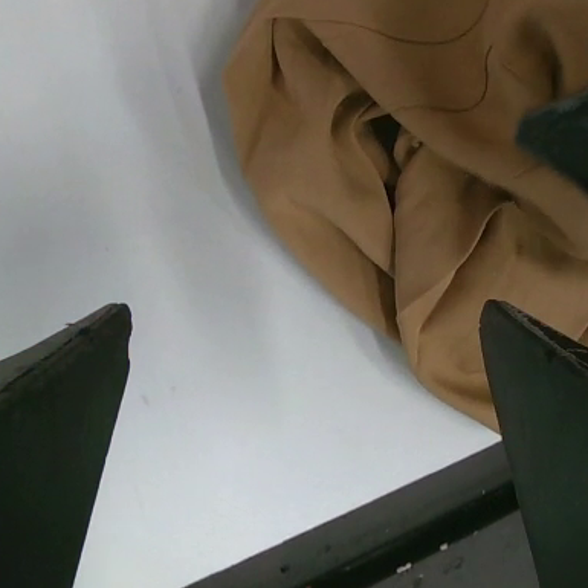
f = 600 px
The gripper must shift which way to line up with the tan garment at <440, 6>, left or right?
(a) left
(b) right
(b) right
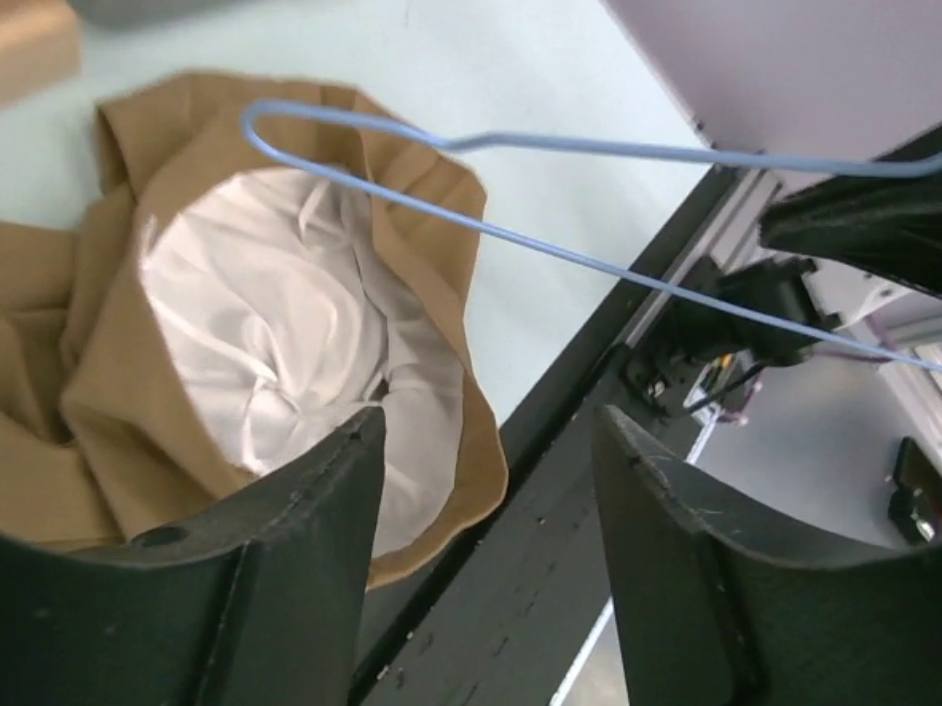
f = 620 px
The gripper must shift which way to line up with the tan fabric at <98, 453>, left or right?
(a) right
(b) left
(b) left
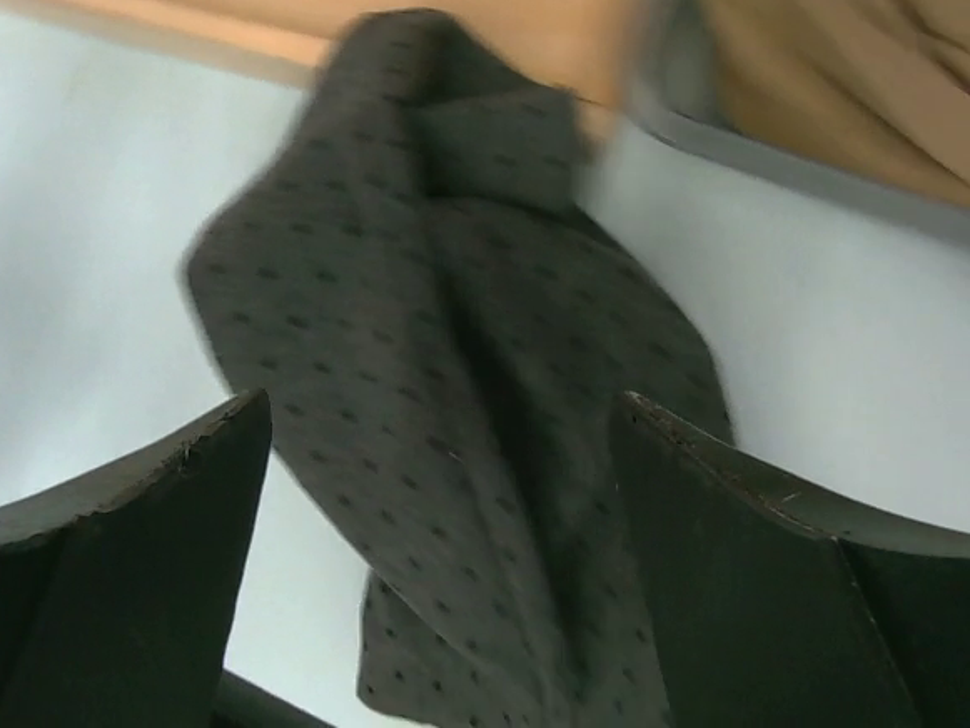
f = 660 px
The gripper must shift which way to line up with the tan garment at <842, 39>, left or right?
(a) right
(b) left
(a) right
